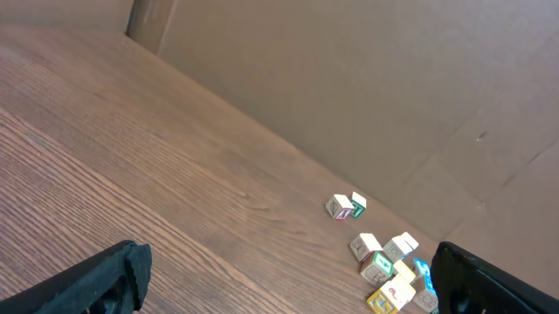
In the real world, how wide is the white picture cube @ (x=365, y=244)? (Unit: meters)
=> 0.038
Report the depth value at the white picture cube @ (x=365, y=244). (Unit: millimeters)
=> 412
